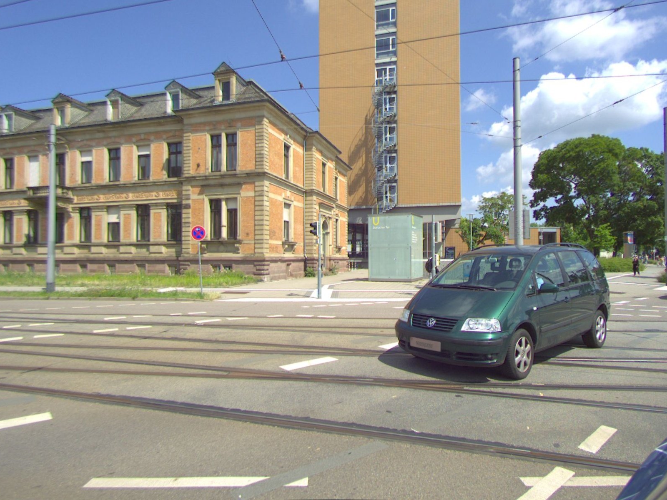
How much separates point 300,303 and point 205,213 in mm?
14503

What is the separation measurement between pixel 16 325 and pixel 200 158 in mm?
18937

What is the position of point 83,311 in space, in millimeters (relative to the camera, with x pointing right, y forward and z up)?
(-7493, 12471, -1759)

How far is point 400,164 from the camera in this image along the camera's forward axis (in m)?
51.0

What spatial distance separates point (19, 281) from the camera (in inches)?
996

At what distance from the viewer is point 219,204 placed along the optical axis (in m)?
27.3

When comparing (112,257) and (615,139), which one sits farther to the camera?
(615,139)

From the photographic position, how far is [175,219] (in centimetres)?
2873

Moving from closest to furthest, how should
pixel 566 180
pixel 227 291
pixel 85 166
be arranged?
pixel 227 291 → pixel 85 166 → pixel 566 180

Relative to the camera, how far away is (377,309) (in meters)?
12.9

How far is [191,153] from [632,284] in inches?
1137

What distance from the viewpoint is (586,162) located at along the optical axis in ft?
201

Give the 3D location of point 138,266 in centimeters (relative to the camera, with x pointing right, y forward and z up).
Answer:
(-1382, 2939, -111)

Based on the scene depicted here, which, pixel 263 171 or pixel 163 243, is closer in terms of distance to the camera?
pixel 263 171

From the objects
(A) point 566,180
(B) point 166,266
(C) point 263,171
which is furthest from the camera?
(A) point 566,180

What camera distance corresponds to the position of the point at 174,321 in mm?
10142

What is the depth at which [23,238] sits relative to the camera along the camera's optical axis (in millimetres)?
32485

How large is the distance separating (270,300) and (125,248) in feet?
58.7

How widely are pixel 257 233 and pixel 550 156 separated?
60078 millimetres

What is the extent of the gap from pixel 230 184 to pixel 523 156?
55.5 ft

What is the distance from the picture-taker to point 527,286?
218 inches

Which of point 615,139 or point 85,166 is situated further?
point 615,139

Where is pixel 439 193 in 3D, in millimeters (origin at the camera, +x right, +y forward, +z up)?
(12692, 49581, 6604)
